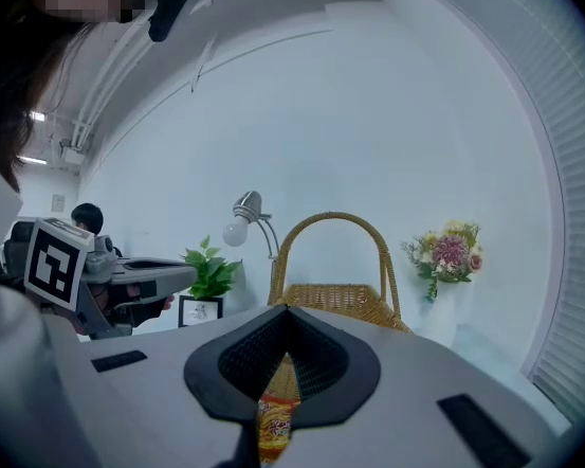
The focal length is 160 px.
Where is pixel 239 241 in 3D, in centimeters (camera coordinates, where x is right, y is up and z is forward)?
(-10.0, -1.6, 29.4)

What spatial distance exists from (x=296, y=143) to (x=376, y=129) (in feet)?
0.929

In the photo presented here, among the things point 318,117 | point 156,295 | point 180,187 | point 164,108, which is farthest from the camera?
point 164,108

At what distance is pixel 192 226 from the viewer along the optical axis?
0.679 metres

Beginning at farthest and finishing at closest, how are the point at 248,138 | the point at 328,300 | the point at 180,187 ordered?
the point at 180,187, the point at 248,138, the point at 328,300

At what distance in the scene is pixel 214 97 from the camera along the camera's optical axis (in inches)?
25.82

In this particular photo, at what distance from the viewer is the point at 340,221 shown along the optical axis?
493 mm

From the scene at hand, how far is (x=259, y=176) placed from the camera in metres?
0.573

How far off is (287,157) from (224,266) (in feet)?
1.412

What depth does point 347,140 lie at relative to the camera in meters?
0.478

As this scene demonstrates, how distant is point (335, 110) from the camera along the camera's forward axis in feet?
1.587

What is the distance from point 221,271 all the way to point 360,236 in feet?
1.444

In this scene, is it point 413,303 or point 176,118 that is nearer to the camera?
point 413,303

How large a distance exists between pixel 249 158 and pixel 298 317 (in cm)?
63.3

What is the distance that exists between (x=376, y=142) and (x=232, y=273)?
0.713m

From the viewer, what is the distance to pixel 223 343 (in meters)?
0.063

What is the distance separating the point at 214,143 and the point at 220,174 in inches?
7.05

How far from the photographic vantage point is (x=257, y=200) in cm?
32.4

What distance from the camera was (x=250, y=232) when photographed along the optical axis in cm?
58.8

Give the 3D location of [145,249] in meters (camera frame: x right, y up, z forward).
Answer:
(-0.969, -0.111, 0.826)

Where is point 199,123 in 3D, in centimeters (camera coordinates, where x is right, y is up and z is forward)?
(-50.5, 59.8, 68.0)

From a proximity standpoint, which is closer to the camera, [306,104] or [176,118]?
[306,104]

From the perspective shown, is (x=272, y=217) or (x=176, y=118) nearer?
(x=272, y=217)
